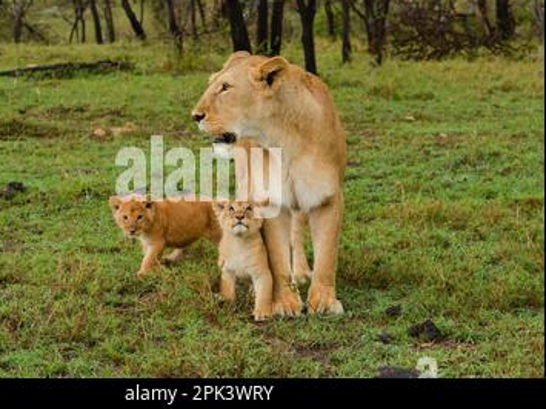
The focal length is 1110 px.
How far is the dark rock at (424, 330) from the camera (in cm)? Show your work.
Opposite edges: (408, 333), (443, 333)
Actual size ≈ 17.9 cm
Apparent size = 443 - 408 = 35 px
Depth = focal length · actual size / apparent size = 1110 · 17.9 / 35 = 567.7 cm
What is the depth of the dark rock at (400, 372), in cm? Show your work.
Opposite edges: (376, 372), (418, 373)
Actual size ≈ 18.6 cm
Apparent size = √((418 - 376)² + (373 - 372)²) = 42 px
Depth = focal length · actual size / apparent size = 1110 · 18.6 / 42 = 491.6 cm
